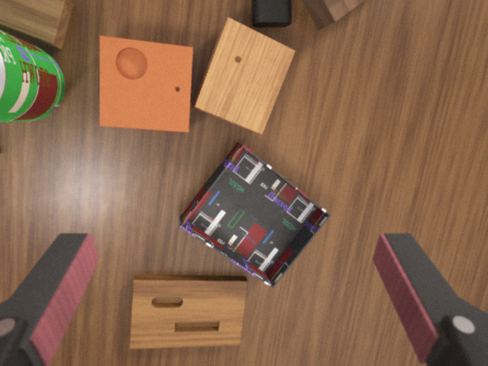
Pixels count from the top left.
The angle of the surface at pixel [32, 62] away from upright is 0°.
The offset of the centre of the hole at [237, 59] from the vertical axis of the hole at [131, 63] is 9 centimetres.
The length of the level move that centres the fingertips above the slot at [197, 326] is 19 centimetres.
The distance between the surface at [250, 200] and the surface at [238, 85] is 12 centimetres.
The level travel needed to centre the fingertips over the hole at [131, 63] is 10 centimetres.
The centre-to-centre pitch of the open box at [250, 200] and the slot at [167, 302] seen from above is 13 centimetres.
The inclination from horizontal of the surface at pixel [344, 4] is 0°.
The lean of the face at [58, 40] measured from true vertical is 0°.
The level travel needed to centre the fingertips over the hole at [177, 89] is 6 centimetres.
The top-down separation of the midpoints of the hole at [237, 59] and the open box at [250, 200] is 15 centimetres.
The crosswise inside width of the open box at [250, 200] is 10 centimetres.
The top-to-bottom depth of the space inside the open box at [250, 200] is 3 centimetres.
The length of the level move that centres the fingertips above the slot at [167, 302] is 16 centimetres.
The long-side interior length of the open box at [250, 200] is 12 centimetres.
